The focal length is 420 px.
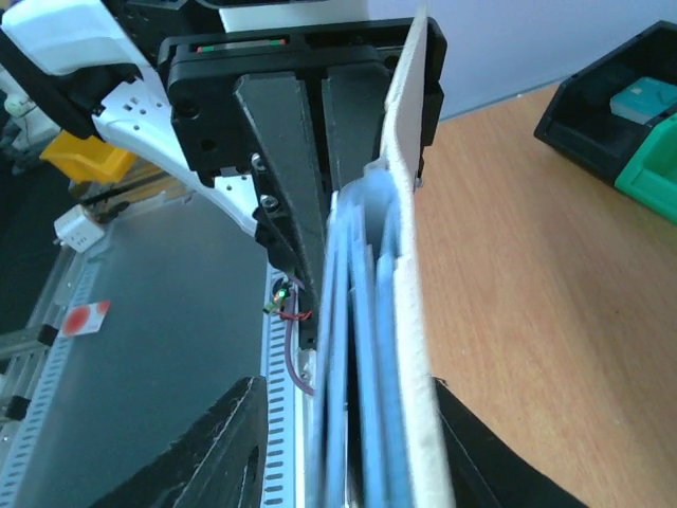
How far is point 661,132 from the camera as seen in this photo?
399 mm

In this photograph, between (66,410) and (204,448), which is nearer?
(204,448)

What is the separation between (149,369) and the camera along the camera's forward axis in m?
0.553

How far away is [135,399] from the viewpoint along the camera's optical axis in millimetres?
533

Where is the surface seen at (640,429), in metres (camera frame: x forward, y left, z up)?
(0.333, -0.247, -0.144)

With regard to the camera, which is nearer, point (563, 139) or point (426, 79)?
point (426, 79)

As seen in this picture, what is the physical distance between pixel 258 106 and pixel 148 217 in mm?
724

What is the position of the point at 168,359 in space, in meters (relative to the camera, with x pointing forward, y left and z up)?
(0.553, 0.223, -0.145)

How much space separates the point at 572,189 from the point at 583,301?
0.484 ft

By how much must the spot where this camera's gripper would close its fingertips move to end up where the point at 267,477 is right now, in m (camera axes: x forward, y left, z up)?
(0.320, 0.070, -0.194)

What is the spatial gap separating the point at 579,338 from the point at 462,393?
12.1cm

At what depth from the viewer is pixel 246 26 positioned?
143mm

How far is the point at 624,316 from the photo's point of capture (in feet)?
1.265

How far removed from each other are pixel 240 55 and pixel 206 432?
11.4 centimetres

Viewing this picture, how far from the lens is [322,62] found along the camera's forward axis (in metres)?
0.131

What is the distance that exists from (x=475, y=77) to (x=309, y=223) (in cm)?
66.3

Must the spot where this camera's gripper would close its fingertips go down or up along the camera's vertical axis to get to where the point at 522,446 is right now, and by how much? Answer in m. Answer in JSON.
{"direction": "down", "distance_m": 0.135}

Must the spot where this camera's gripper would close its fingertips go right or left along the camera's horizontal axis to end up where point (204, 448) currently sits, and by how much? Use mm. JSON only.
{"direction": "left", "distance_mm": 20}

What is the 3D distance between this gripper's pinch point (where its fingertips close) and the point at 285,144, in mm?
72

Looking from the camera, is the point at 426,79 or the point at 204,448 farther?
the point at 426,79

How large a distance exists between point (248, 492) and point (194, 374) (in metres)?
0.480

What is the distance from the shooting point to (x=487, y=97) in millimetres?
698

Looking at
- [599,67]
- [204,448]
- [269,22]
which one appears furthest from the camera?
[599,67]

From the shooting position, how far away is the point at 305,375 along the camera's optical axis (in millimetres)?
464

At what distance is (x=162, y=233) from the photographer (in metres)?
0.726

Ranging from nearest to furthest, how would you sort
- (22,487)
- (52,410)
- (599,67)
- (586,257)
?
1. (586,257)
2. (599,67)
3. (22,487)
4. (52,410)

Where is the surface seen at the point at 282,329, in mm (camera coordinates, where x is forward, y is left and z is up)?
(513, 65, -97)
